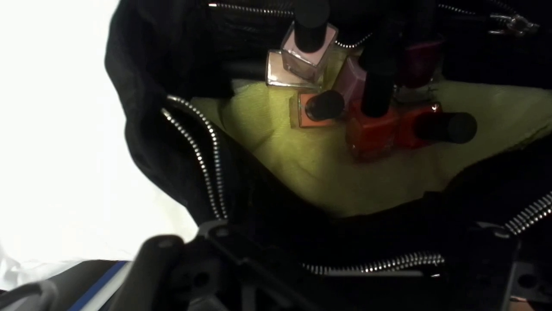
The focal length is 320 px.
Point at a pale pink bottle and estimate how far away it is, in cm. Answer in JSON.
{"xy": [311, 36], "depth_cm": 16.2}
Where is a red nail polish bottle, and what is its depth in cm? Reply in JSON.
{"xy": [430, 125], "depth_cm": 19.0}
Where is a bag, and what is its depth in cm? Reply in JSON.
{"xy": [175, 38], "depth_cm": 17.1}
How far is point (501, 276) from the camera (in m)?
0.09
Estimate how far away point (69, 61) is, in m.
0.31
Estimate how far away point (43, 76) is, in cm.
31.9
